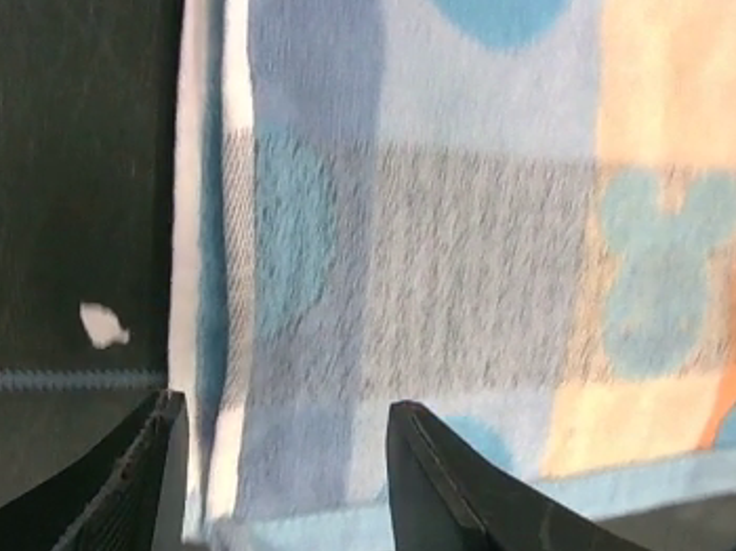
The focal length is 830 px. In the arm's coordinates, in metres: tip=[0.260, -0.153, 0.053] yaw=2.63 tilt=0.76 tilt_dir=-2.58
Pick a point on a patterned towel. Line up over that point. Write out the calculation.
Patterned towel: pixel (600, 93)
Going straight down, the gripper lands at: (218, 369)
Gap right in the image ≈ 0.097 m
Gap up in the image ≈ 0.060 m
Image right, in the arm's axes = (cos(yaw), sin(yaw)) = (cos(2.63), sin(2.63)) = (-0.872, 0.490)
Image up, in the arm's axes = (-sin(yaw), cos(yaw)) = (-0.490, -0.872)
Move = gap right × image right + gap up × image up = 0.097 × (-0.872, 0.490) + 0.060 × (-0.490, -0.872) = (-0.114, -0.005) m
Target = tip + move = (0.260, -0.153) + (-0.114, -0.005) = (0.146, -0.158) m
Length of the move = √((-0.114)² + (-0.005)²) = 0.114 m
Already lined up (within 0.02 m)? 0.114 ≥ 0.02, so no
